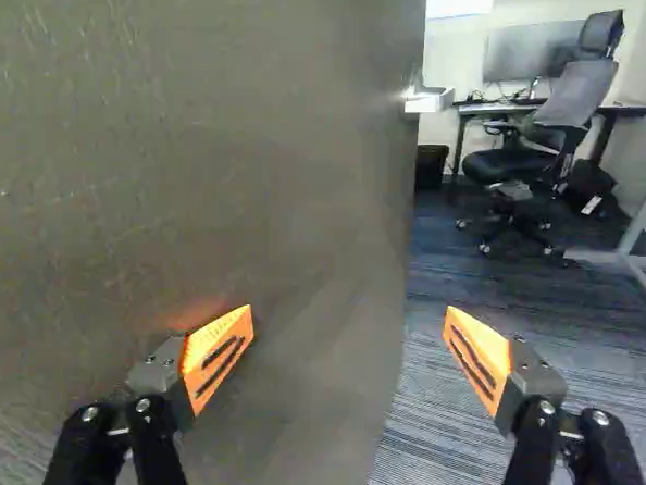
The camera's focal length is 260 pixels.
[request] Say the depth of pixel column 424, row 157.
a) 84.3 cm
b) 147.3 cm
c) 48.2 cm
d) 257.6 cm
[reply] d) 257.6 cm
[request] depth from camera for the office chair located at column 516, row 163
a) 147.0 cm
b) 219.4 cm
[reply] a) 147.0 cm
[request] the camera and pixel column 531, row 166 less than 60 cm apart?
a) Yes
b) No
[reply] b) No
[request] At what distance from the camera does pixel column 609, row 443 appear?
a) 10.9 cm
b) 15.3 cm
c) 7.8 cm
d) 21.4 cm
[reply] c) 7.8 cm
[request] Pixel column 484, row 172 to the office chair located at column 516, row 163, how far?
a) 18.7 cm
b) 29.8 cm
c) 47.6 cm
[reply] a) 18.7 cm
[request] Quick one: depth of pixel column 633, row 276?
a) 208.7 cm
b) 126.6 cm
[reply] b) 126.6 cm
